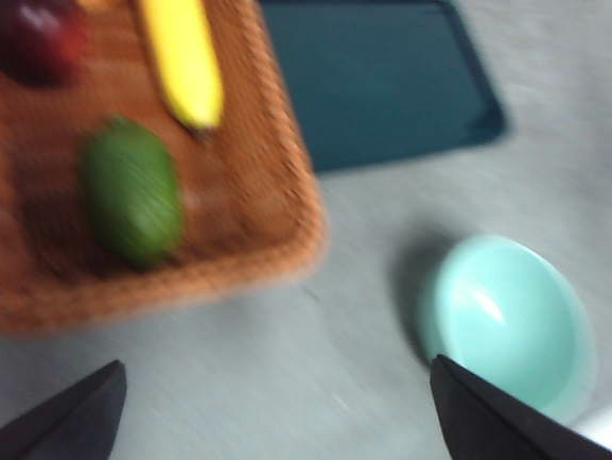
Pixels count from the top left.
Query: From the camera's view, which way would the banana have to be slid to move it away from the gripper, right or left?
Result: left
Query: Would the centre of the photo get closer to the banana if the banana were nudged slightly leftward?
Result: no
